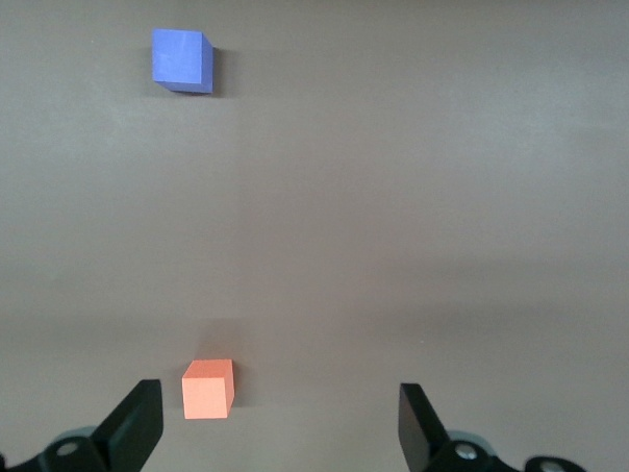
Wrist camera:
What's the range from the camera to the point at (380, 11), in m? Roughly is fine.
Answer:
Somewhere near 0.54 meters.
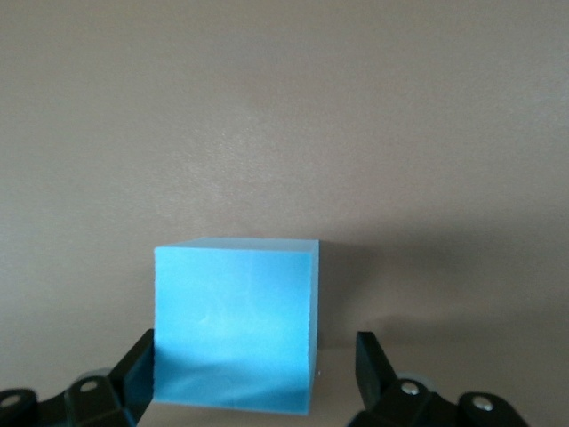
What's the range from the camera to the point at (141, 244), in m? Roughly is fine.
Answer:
Somewhere near 0.20 meters.
